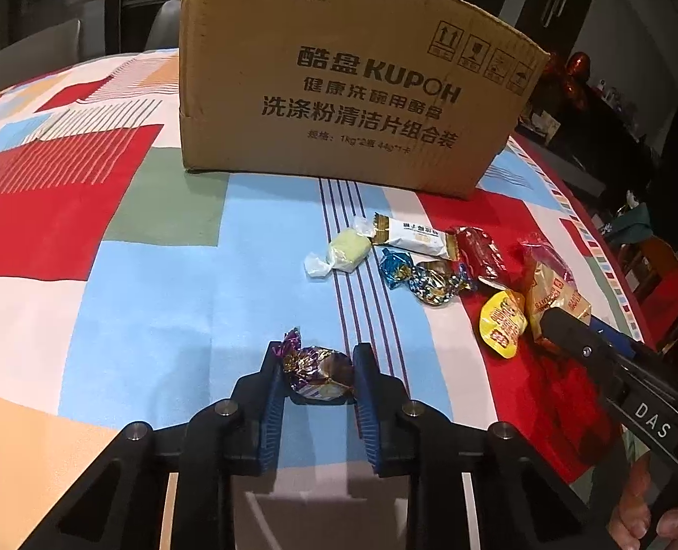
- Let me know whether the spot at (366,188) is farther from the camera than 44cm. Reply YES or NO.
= NO
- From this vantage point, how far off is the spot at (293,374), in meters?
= 0.107
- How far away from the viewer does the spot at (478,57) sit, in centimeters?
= 13.6
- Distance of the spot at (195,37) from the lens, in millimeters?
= 108
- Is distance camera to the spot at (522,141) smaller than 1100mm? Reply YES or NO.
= YES
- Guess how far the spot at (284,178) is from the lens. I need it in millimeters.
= 200
